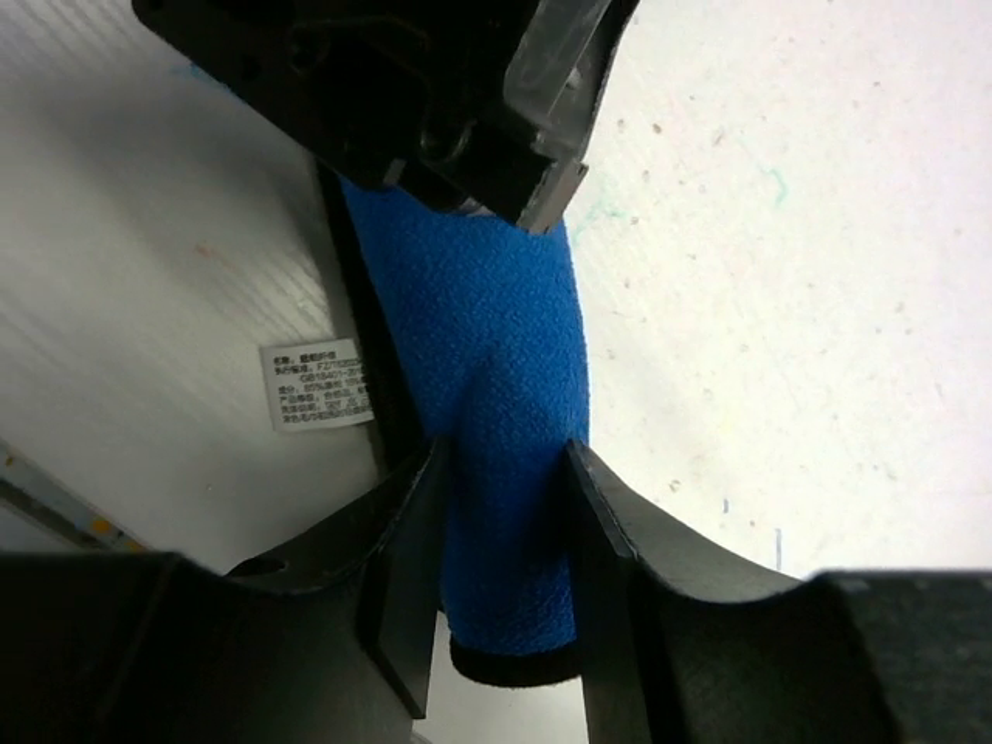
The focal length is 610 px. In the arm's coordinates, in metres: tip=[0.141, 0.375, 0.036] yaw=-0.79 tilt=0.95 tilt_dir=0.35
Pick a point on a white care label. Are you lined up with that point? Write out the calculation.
White care label: pixel (315, 380)
Spot straight below the gripper: (502, 455)
Error right in the image ~ -0.039 m
Error up in the image ~ 0.017 m
Image right, in the arm's axes = (cos(yaw), sin(yaw)) = (cos(-0.79), sin(-0.79)) = (0.704, -0.710)
Image up, in the arm's axes = (-sin(yaw), cos(yaw)) = (0.710, 0.704)
Move = error right * image right + error up * image up = -0.039 * (0.704, -0.710) + 0.017 * (0.710, 0.704) = (-0.015, 0.040) m
New position = tip + move = (0.141, 0.375) + (-0.015, 0.040) = (0.126, 0.415) m
Length of the move = sqrt((-0.015)**2 + 0.040**2) = 0.043 m
Lined up (within 0.02 m)? 0.043 >= 0.02, so no
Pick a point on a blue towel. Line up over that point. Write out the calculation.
Blue towel: pixel (476, 293)
Spot straight below the gripper: (502, 455)
Error right in the image ~ -0.014 m
Error up in the image ~ 0.037 m
Image right, in the arm's axes = (cos(yaw), sin(yaw)) = (cos(-0.79), sin(-0.79)) = (0.704, -0.710)
Image up, in the arm's axes = (-sin(yaw), cos(yaw)) = (0.710, 0.704)
Move = error right * image right + error up * image up = -0.014 * (0.704, -0.710) + 0.037 * (0.710, 0.704) = (0.016, 0.036) m
New position = tip + move = (0.141, 0.375) + (0.016, 0.036) = (0.157, 0.411) m
Length of the move = sqrt(0.016**2 + 0.036**2) = 0.039 m
Lined up before the move (within 0.02 m)? 0.039 >= 0.02, so no
